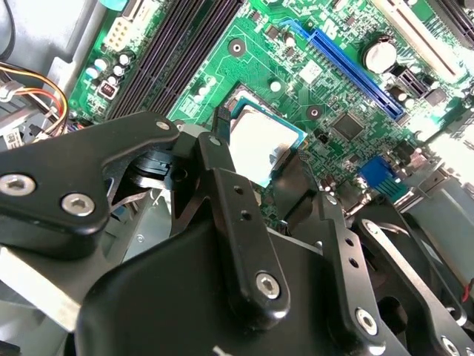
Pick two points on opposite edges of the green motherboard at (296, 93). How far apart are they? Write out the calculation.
True size ≈ 21.0 cm
Edge pixels: (178, 93), (466, 93)
Apparent size = 466 − 178 = 288 px
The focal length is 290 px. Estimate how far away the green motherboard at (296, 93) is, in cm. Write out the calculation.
Depth = focal length × true size / apparent size = 290 × 21.0 / 288 = 21.1 cm
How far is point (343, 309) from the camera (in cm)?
7.1
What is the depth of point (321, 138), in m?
0.23
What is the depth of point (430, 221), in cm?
19.9
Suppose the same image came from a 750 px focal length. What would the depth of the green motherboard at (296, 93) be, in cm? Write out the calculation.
Depth = focal length × true size / apparent size = 750 × 21.0 / 288 = 54.7 cm
